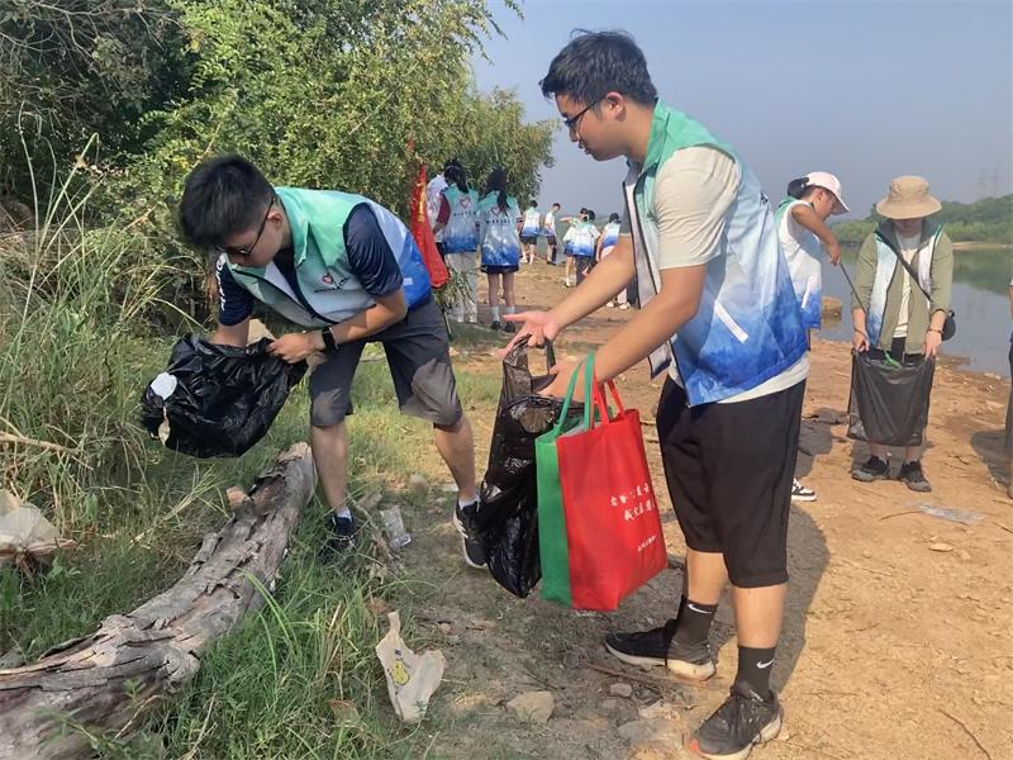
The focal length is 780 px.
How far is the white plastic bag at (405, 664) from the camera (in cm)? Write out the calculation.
Edges: (390, 612), (422, 718)
Actual size ~ 33.2 cm
Size in pixels = sqrt((422 - 390)**2 + (718 - 612)**2) = 111 px
Depth = focal length * actual size / size in pixels = 780 * 33.2 / 111 = 233.3 cm
